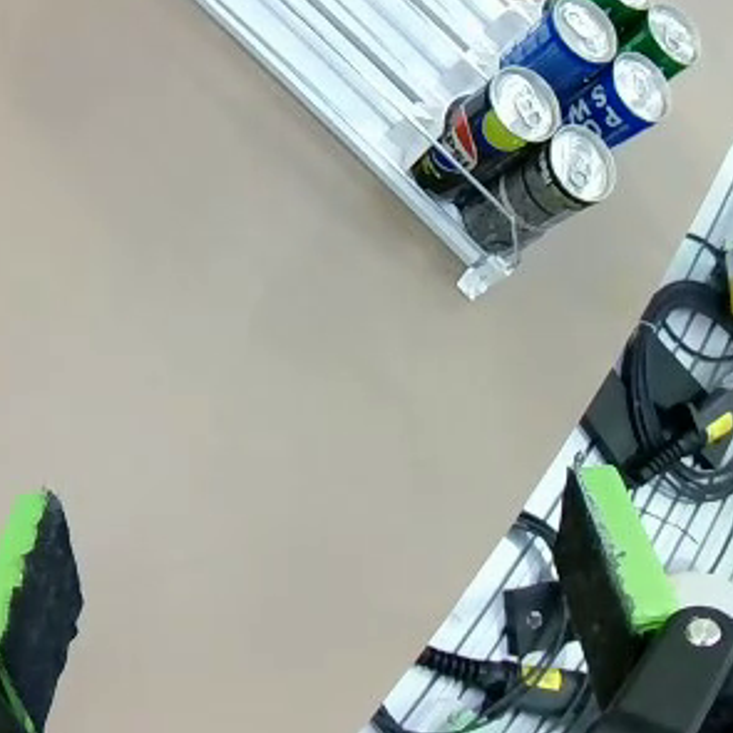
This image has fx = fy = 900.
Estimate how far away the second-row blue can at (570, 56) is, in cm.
59.6
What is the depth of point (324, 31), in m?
0.66
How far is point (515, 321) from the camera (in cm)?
63.7
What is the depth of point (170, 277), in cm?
56.4
